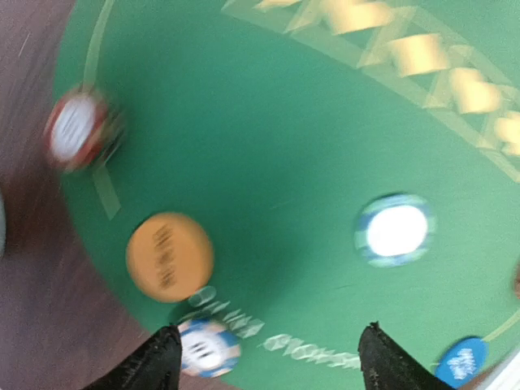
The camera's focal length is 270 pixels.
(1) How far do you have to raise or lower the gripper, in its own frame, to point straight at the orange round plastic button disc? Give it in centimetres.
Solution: 0.3 up
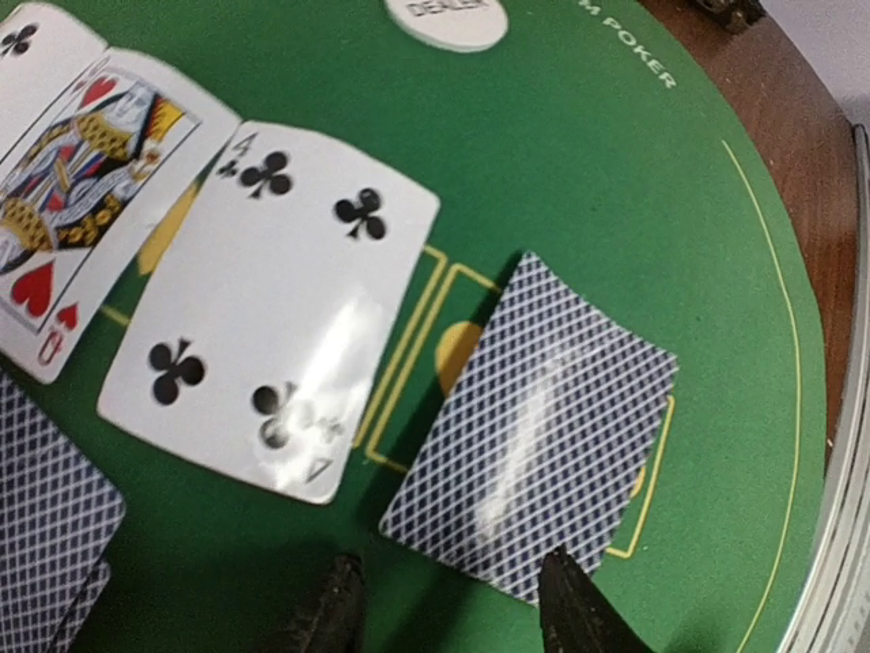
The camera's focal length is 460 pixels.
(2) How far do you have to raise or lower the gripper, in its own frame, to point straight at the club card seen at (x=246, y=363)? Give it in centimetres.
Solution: 4.2 up
